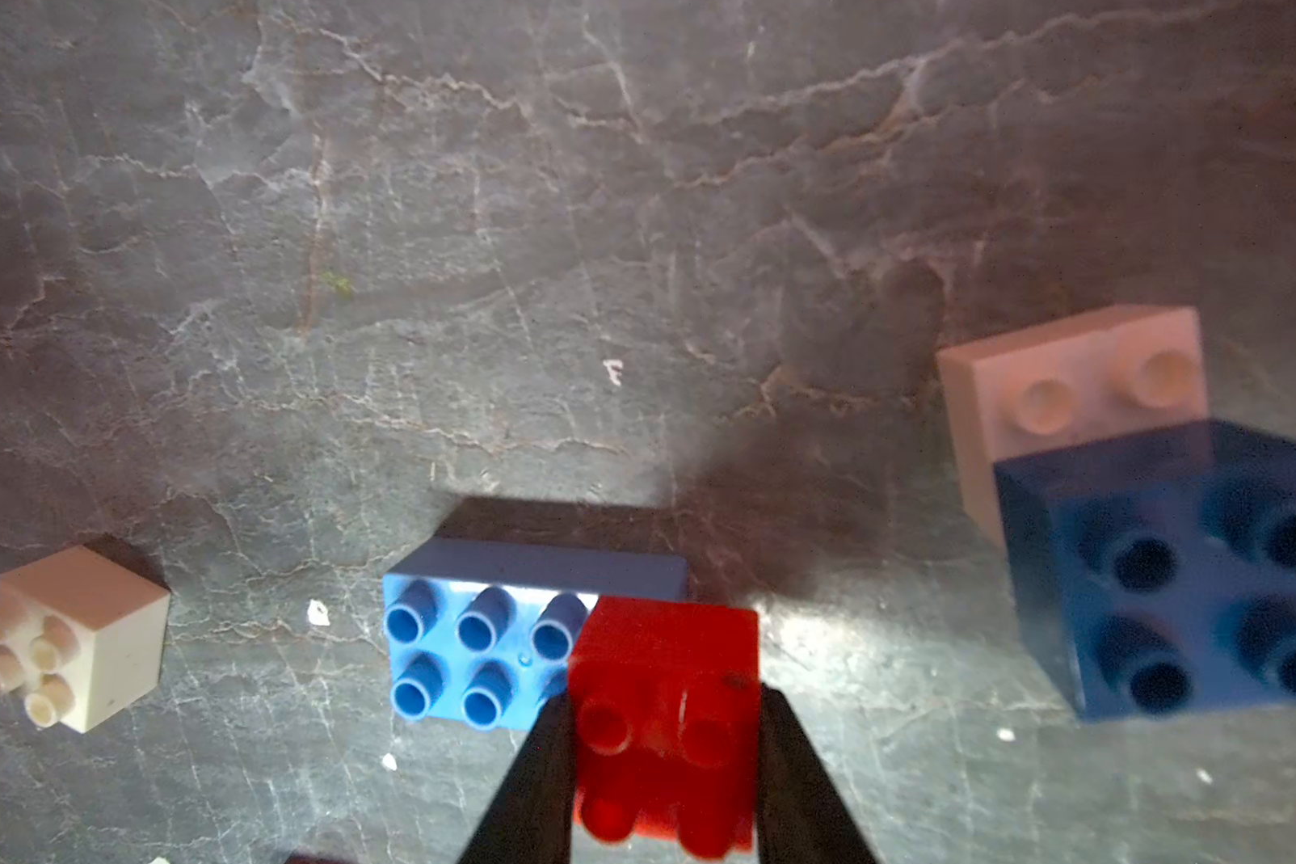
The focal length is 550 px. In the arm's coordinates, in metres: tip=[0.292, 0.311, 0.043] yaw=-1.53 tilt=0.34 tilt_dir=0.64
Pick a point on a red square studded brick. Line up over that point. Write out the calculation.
Red square studded brick: at (666, 651)
Spot straight below the gripper: (654, 731)
Gap right in the image ≈ 0.002 m
Gap up in the image ≈ 0.014 m
Image right, in the arm's axes = (cos(yaw), sin(yaw)) = (cos(-1.53), sin(-1.53)) = (0.041, -0.999)
Image up, in the arm's axes = (-sin(yaw), cos(yaw)) = (0.999, 0.041)
Move = gap right × image right + gap up × image up = 0.002 × (0.041, -0.999) + 0.014 × (0.999, 0.041) = (0.014, -0.001) m
Target = tip + move = (0.292, 0.311) + (0.014, -0.001) = (0.306, 0.310) m
Length of the move = √(0.014² + (-0.001)²) = 0.014 m
Lined up before moving (within 0.02 m)? 0.014 < 0.02, so yes
